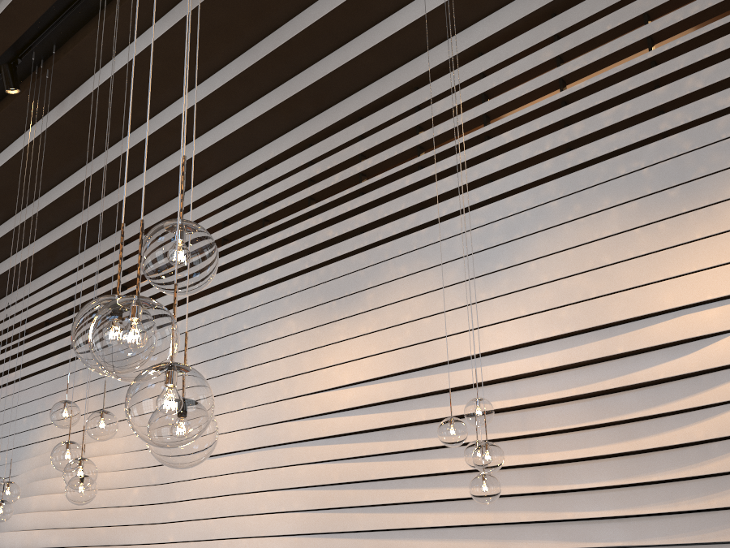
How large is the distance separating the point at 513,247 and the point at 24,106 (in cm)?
515

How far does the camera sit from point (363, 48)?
5.84 m

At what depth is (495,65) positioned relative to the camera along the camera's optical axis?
5.47 meters

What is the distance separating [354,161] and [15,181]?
4235 mm

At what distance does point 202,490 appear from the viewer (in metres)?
6.12

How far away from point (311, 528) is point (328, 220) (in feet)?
8.22

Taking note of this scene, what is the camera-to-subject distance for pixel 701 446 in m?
3.92

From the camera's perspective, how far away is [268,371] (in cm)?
601

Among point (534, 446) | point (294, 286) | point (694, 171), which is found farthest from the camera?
point (294, 286)

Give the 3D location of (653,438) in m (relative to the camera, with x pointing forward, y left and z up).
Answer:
(4.09, -1.68, -0.96)

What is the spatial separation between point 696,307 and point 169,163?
5.25 metres

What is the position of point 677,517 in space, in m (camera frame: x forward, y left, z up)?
(4.09, -1.85, -1.43)

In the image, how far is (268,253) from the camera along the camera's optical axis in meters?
6.43

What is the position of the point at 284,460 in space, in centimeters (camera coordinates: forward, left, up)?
(564, 65, -150)

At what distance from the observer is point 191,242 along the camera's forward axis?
4.99ft

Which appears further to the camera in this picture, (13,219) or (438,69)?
(13,219)

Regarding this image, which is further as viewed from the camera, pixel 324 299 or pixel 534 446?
pixel 324 299

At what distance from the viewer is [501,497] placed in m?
4.89

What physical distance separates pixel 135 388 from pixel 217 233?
596cm

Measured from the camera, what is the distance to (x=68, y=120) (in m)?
7.14

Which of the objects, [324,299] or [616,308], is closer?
[616,308]

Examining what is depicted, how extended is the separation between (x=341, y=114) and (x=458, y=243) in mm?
1888

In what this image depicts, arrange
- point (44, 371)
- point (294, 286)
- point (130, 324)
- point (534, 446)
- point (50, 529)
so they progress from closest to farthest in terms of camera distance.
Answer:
1. point (130, 324)
2. point (534, 446)
3. point (294, 286)
4. point (50, 529)
5. point (44, 371)
